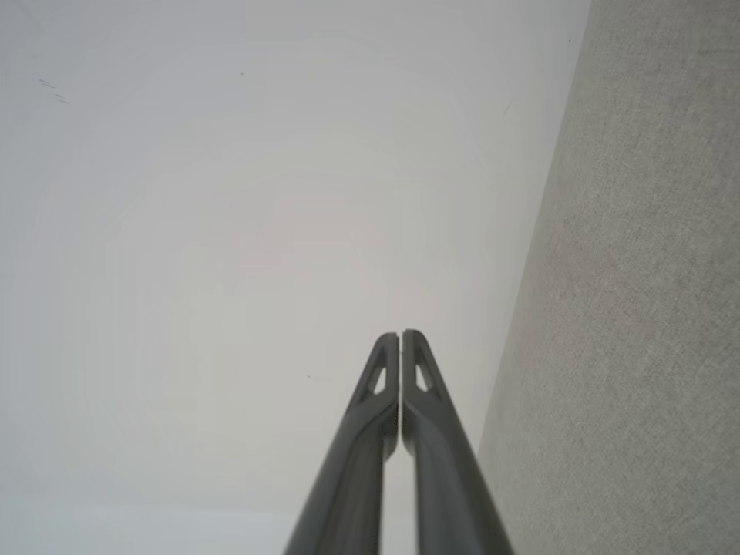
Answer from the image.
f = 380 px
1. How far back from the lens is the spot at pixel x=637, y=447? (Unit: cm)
Maybe 20.0 cm.
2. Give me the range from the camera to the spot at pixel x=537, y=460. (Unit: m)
0.342 m from the camera.
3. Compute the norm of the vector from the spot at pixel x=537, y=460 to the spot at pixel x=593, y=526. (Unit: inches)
4.0 in
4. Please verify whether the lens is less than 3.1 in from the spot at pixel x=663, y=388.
No.
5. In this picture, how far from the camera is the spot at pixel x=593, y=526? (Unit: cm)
That's 24.1 cm.
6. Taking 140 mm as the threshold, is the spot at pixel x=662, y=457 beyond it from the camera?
Yes.
